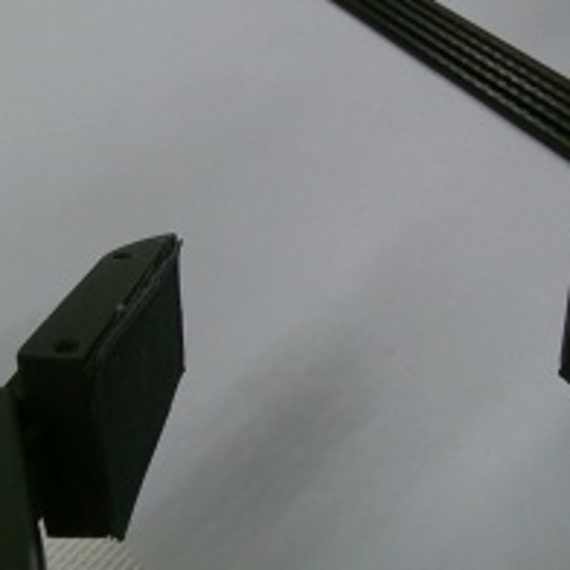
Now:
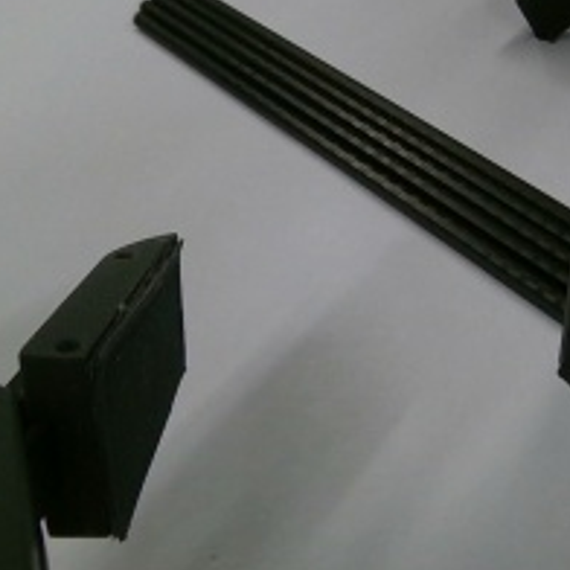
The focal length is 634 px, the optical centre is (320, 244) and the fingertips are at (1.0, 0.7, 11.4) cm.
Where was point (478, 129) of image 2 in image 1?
out of view
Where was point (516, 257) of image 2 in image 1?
out of view
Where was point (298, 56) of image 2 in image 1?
[440, 11]
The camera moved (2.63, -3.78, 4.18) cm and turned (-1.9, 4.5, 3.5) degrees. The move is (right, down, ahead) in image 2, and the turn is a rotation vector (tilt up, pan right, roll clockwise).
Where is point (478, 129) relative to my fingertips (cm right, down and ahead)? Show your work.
In image 1: out of view, so can't triangulate
Estimated depth ≈ 17.9 cm
Right of the camera = (x − centre x) × depth ÷ focal length = (478 − 320) × 17.9 ÷ 634 = 4.5 cm
Down from the camera = (y − centre y) × depth ÷ focal length = (129 − 244) × 17.9 ÷ 634 = -3.2 cm
From the fingertips = (right, down, depth) − fingertips = (4.5, -3.2, 17.9) − (1.0, 0.7, 11.4) = (3.5, -3.9, 6.5) cm
Between the fingers? no
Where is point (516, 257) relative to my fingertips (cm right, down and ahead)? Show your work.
In image 1: out of view, so can't triangulate
Estimated depth ≈ 15.5 cm
Right of the camera = (x − centre x) × depth ÷ focal length = (516 − 320) × 15.5 ÷ 634 = 4.8 cm
Down from the camera = (y − centre y) × depth ÷ focal length = (257 − 244) × 15.5 ÷ 634 = 0.3 cm
From the fingertips = (right, down, depth) − fingertips = (4.8, 0.3, 15.5) − (1.0, 0.7, 11.4) = (3.8, -0.4, 4.1) cm
Between the fingers? no
